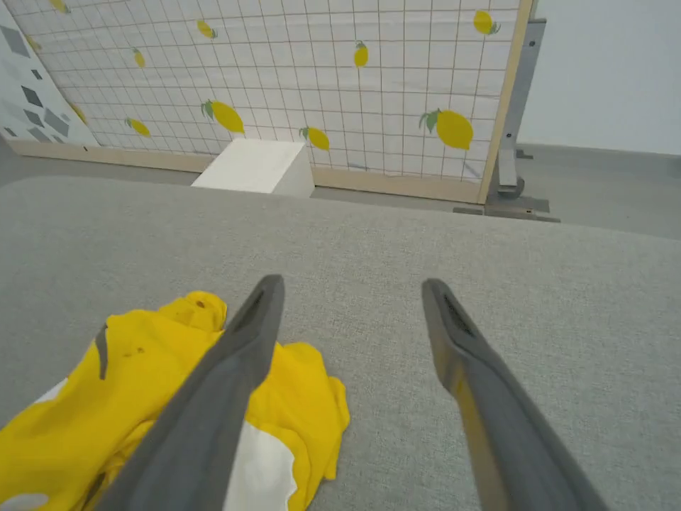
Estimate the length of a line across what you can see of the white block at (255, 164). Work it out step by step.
Physical size ≈ 25.5 cm
Endpoints: (213, 161), (310, 170)
Size in the image = √((310 - 213)² + (170 - 161)²) = 97 px
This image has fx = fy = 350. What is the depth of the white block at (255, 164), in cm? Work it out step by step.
Distance = focal length · physical size / size in the image = 350 · 25.5 / 97 = 92.0 cm
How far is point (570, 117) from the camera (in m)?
0.831
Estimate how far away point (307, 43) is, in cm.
72.9
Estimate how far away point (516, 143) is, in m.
0.915
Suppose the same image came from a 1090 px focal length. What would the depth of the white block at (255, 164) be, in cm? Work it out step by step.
Distance = focal length · physical size / size in the image = 1090 · 25.5 / 97 = 286.5 cm
